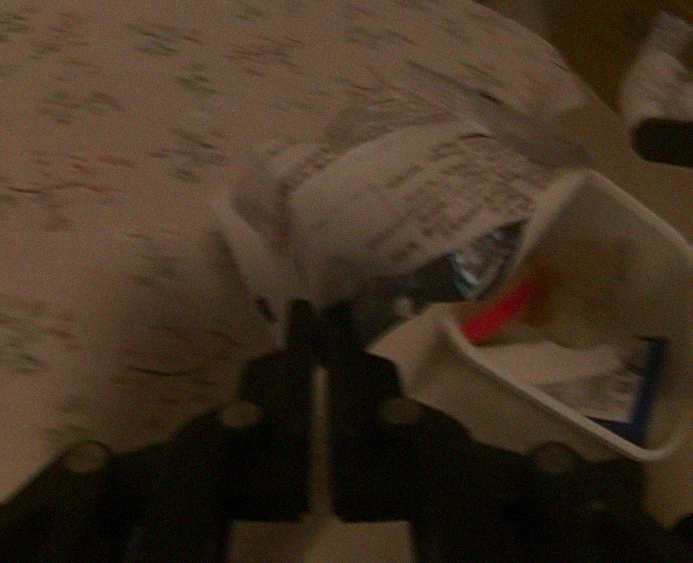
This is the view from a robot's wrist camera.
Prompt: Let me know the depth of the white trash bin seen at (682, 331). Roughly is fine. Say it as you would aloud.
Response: Thirty-five centimetres

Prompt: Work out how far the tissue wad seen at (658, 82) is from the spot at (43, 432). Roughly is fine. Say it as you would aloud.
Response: Thirty centimetres

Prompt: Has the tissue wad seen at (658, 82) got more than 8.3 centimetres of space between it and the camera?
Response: Yes

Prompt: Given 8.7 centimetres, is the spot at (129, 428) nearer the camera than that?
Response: No

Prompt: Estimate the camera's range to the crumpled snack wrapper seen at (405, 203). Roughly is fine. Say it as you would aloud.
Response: Twelve centimetres

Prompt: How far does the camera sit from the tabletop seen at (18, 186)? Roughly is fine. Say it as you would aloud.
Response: Twenty-one centimetres

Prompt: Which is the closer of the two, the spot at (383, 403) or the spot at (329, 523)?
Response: The spot at (383, 403)

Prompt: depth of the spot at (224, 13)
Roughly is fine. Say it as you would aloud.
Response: Thirty-one centimetres

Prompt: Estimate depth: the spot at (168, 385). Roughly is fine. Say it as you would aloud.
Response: Nineteen centimetres

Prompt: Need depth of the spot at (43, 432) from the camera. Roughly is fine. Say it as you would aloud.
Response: Seventeen centimetres

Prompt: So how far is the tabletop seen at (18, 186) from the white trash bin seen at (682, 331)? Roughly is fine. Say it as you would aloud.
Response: Forty-nine centimetres

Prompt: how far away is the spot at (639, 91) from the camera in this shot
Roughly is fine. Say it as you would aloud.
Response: Eighteen centimetres

